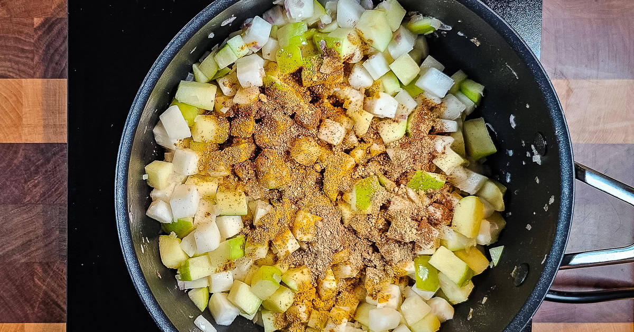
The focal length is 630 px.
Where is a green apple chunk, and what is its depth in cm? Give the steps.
Position in the image: (451, 266)
Opposite edges: (434, 252), (469, 280)
Apparent size = √((469 − 434)² + (280 − 252)²) = 45 px
Actual size ≈ 2.7 cm
Distance from the camera = focal length × actual size ÷ apparent size = 630 × 2.7 ÷ 45 = 37.8 cm
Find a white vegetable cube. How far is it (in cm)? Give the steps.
Position in the image: (435, 82)
Opposite edges: (418, 77), (450, 86)
Apparent size = √((450 − 418)² + (86 − 77)²) = 33 px
Actual size ≈ 2.0 cm
Distance from the camera = focal length × actual size ÷ apparent size = 630 × 2.0 ÷ 33 = 38.2 cm
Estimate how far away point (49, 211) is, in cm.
41.6
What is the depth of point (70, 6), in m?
0.404
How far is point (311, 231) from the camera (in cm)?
37.8
